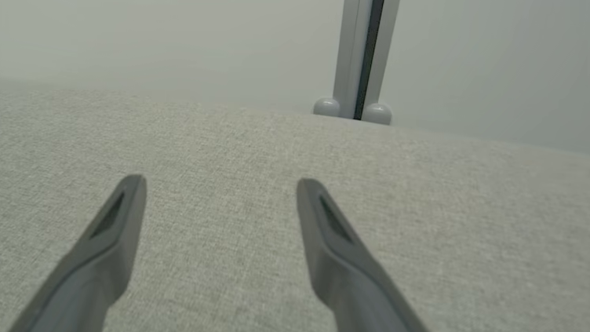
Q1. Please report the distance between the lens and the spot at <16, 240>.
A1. 16.1 cm

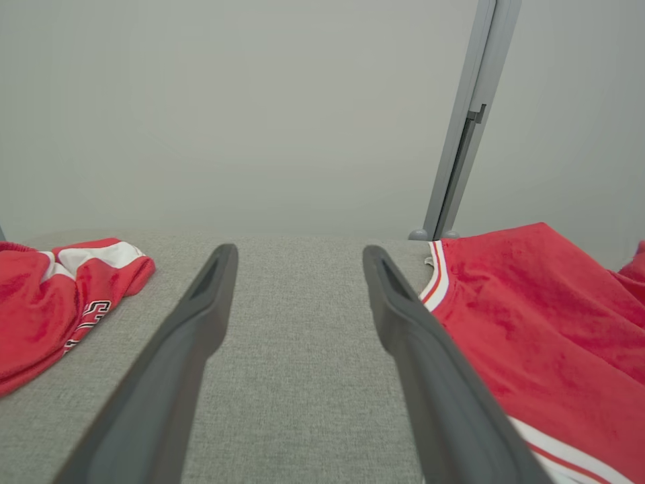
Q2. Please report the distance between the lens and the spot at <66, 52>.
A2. 53.1 cm

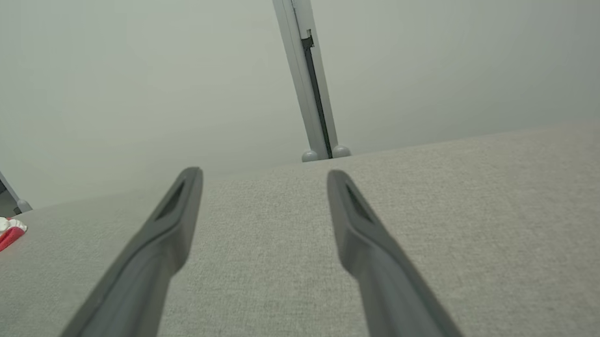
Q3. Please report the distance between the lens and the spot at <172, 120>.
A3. 73.8 cm

